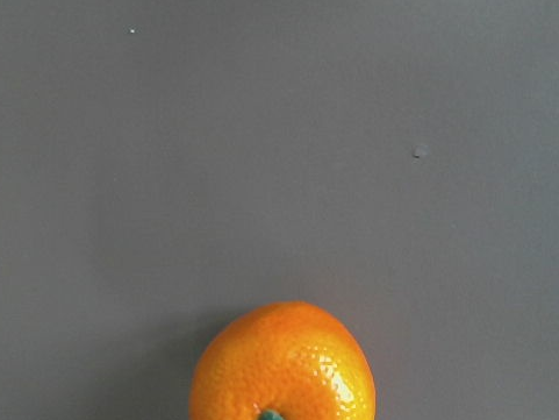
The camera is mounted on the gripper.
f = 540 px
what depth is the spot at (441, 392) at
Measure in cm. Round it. 23 cm.
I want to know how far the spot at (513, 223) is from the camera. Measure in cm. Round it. Roughly 23 cm from the viewpoint.
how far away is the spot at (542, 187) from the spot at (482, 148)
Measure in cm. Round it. Roughly 3 cm in a straight line.
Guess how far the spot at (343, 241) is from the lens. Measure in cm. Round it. Approximately 24 cm.
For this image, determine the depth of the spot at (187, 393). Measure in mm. Roughly 242 mm.
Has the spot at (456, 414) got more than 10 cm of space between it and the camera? yes
